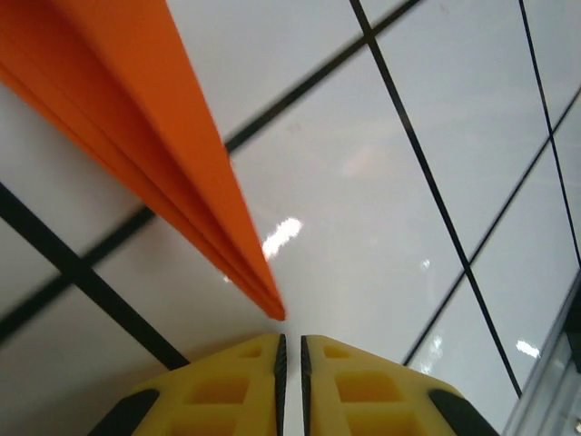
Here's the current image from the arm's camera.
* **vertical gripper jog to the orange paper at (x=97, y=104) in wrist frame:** 6 cm up
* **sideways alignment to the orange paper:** 3 cm to the left
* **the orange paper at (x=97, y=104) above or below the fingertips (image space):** above
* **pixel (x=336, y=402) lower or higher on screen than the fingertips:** lower
